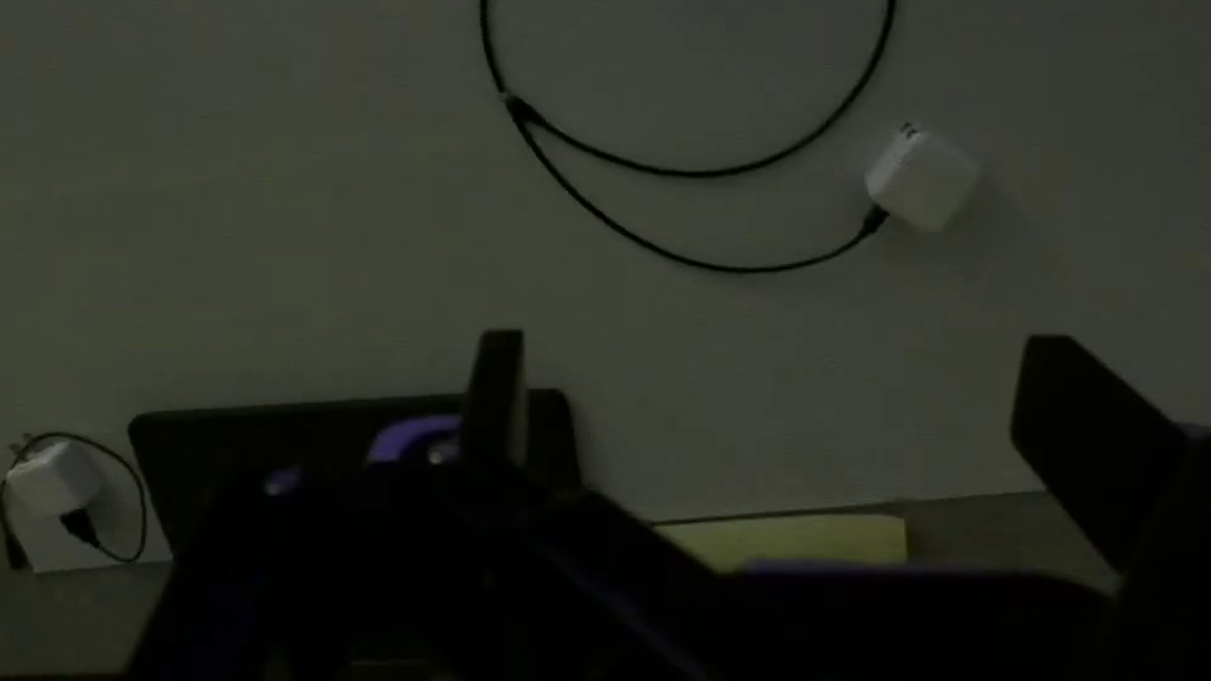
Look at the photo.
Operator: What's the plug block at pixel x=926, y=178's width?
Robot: around 0.052 metres
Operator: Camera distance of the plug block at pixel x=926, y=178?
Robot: around 0.478 metres
